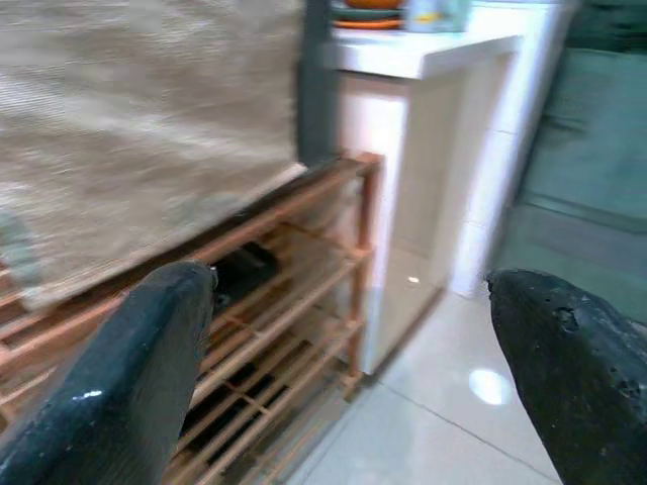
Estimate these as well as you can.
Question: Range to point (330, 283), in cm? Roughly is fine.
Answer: about 72 cm

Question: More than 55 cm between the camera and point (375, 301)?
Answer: yes

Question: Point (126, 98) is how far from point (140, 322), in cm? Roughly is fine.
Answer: about 31 cm

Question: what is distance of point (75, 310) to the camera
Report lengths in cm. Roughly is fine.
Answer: about 35 cm

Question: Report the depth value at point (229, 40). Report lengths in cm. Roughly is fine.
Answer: about 37 cm

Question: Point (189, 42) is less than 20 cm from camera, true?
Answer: no

